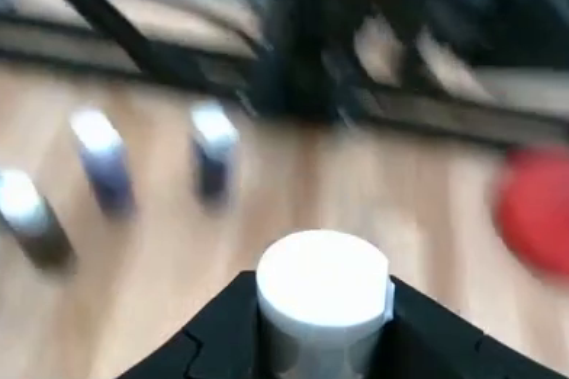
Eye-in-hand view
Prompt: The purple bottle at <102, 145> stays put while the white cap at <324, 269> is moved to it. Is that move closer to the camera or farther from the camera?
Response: farther

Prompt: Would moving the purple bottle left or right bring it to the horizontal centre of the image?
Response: right

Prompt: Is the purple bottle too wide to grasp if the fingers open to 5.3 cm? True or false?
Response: False.

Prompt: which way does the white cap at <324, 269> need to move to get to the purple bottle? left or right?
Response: left

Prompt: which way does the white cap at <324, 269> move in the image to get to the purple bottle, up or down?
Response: up

